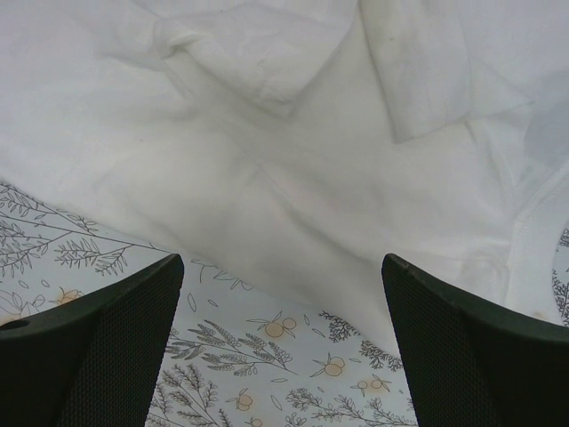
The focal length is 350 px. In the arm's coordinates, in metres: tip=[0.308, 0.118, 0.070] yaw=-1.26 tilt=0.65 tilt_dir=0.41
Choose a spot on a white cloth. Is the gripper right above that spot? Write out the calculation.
White cloth: pixel (277, 171)
Going straight down, the gripper lands at: (290, 228)
Error right in the picture ~ -0.008 m
Error up in the picture ~ 0.033 m
Picture right, in the arm's axes = (cos(yaw), sin(yaw)) = (cos(-1.26), sin(-1.26)) = (0.306, -0.952)
Picture up, in the arm's axes = (-sin(yaw), cos(yaw)) = (0.952, 0.306)
Move = error right * picture right + error up * picture up = -0.008 * (0.306, -0.952) + 0.033 * (0.952, 0.306) = (0.029, 0.018) m
Goal = tip + move = (0.308, 0.118) + (0.029, 0.018) = (0.337, 0.136) m
Distance to move = sqrt(0.029**2 + 0.018**2) = 0.034 m
Lined up (within 0.02 m)? 0.034 >= 0.02, so no
